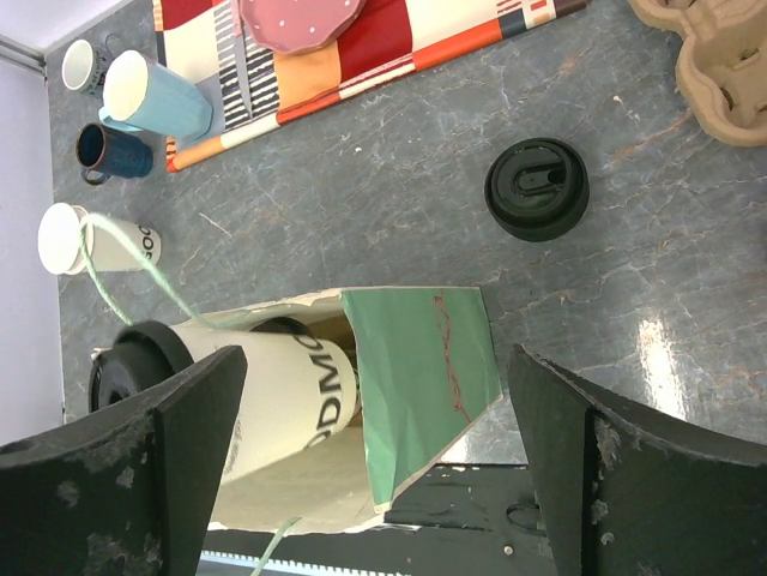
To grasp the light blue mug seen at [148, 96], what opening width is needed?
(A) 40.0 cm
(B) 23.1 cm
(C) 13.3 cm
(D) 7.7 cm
D
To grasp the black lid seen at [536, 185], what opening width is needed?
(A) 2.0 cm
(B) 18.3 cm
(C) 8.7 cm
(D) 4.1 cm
C
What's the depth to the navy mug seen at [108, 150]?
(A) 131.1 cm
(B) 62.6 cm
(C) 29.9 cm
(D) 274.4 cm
B
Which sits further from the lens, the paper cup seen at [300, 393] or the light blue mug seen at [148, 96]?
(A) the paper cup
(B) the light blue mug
B
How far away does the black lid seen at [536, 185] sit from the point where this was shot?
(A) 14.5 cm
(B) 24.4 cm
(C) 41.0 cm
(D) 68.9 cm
C
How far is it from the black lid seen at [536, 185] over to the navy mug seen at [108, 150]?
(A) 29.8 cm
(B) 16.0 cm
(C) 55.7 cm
C
